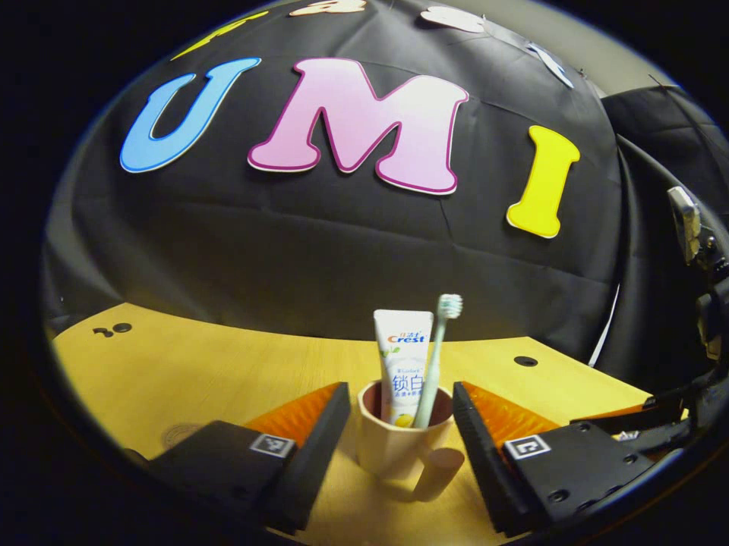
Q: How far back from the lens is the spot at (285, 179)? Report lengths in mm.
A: I'd say 354mm.
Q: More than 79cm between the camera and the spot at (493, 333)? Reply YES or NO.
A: NO
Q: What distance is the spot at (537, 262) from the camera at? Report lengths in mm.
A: Looks like 444mm.
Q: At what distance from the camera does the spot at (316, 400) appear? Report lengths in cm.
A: I'd estimate 12.0cm.
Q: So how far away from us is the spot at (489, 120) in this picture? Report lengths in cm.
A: I'd estimate 35.9cm.
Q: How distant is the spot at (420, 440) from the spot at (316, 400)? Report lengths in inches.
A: It comes to 3.0in.
